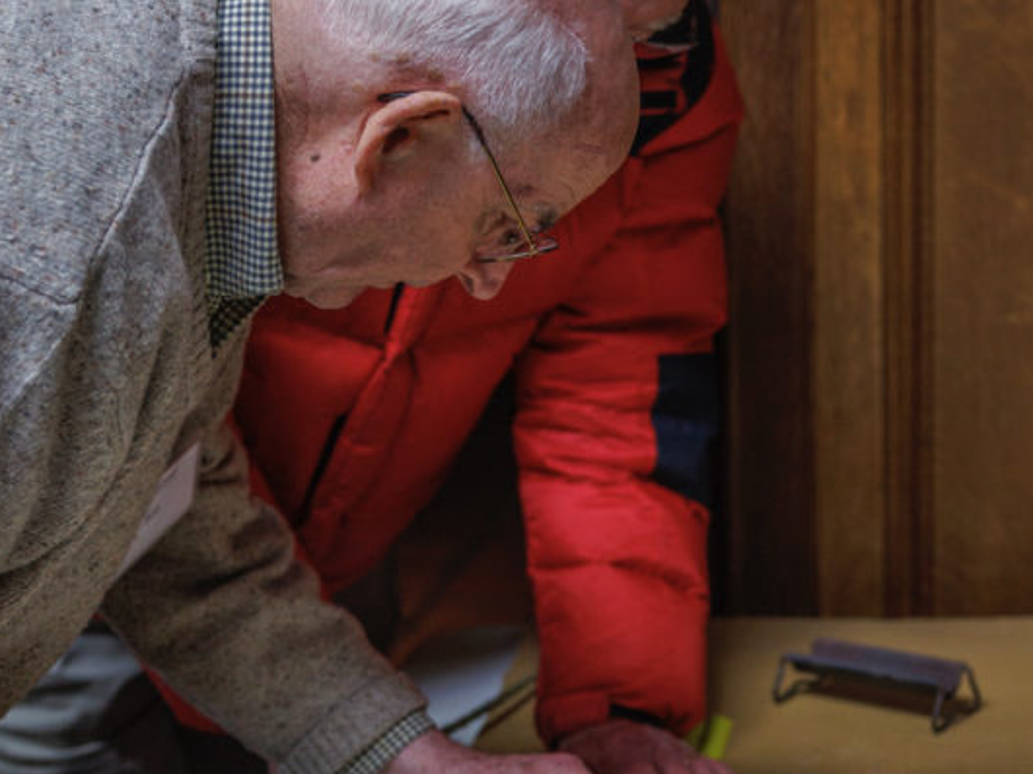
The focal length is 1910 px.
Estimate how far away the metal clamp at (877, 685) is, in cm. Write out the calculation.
Endpoints: (777, 666), (982, 702)
True size ≈ 18.2 cm
Size in pixels = √((982 − 777)² + (702 − 666)²) = 208 px
Distance from the camera = focal length × true size ÷ size in pixels = 1910 × 18.2 ÷ 208 = 167.1 cm
